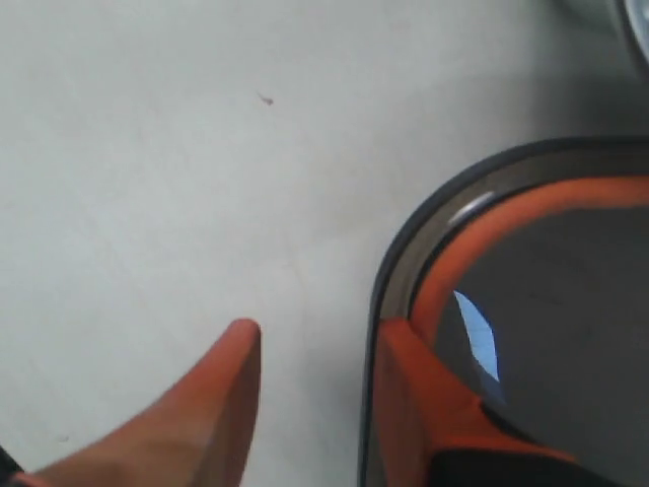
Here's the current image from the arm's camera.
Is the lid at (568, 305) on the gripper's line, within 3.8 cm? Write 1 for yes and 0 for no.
0
